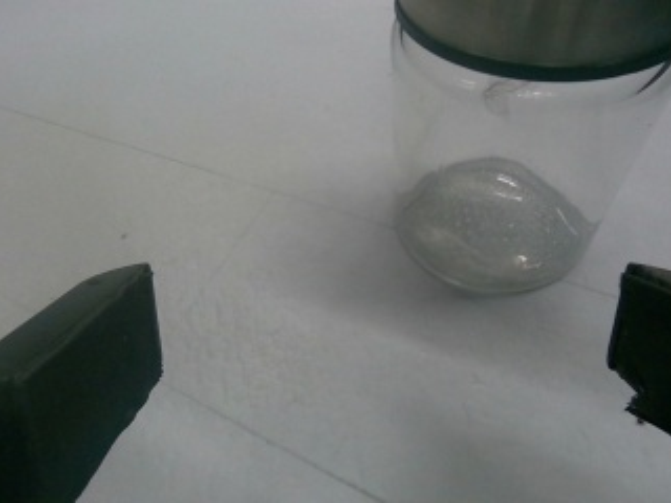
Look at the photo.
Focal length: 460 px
estimated depth of the spot at (118, 122) = 25.1 cm.
depth reading for the spot at (458, 258) = 16.6 cm.
the spot at (225, 405) depth estimate = 15.1 cm.
distance the spot at (225, 405) to the spot at (191, 137) = 14.4 cm.
